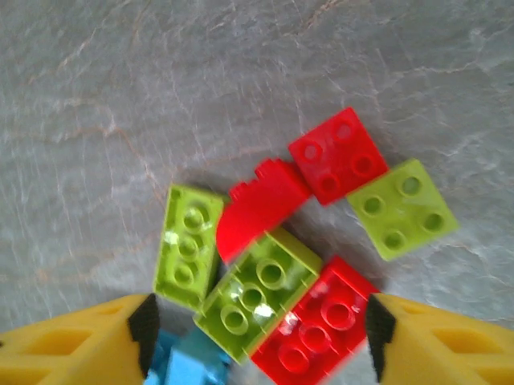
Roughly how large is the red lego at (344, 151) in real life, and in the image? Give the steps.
Actual size ≈ 3.1 cm
Opposite edges: (304, 176), (370, 137)
Size in the image = √((370 - 304)² + (176 - 137)²) = 77 px
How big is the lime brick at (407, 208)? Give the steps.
Actual size ≈ 3.1 cm
Opposite edges: (367, 232), (437, 191)
Size in the image = √((437 - 367)² + (232 - 191)²) = 81 px
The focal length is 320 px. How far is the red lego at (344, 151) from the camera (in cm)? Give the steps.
Distance = focal length · actual size / size in the image = 320 · 3.1 / 77 = 12.9 cm
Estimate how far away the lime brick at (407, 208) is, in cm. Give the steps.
Distance = focal length · actual size / size in the image = 320 · 3.1 / 81 = 12.2 cm
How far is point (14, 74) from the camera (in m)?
0.210
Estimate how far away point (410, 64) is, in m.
0.136
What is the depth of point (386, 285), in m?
0.150
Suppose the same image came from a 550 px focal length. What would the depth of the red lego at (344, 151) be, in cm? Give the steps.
Distance = focal length · actual size / size in the image = 550 · 3.1 / 77 = 22.1 cm
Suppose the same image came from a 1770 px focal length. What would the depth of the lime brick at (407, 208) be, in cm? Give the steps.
Distance = focal length · actual size / size in the image = 1770 · 3.1 / 81 = 67.7 cm
